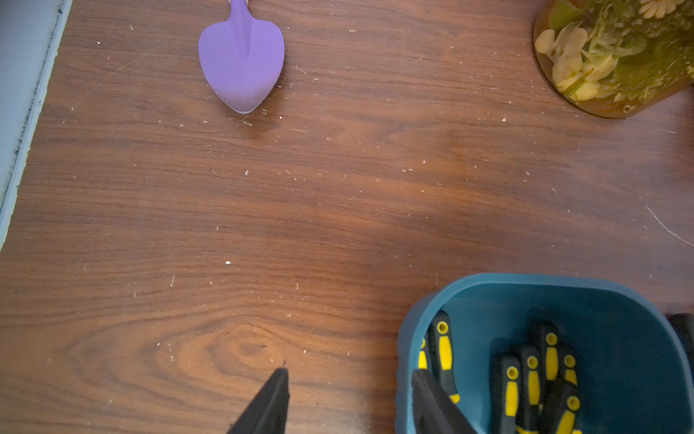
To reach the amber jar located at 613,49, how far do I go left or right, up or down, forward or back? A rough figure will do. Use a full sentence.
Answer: My fingers reach the amber jar located at 613,49 once I move 22 centimeters to the right, 13 centimeters up and 18 centimeters forward.
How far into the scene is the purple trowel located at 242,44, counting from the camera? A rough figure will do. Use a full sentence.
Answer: The purple trowel located at 242,44 appears at a camera distance of 22 centimeters.
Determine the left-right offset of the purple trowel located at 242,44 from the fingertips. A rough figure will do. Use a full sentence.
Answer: Compared with the fingertips, the purple trowel located at 242,44 sits off to the side by 9 centimeters to the left.
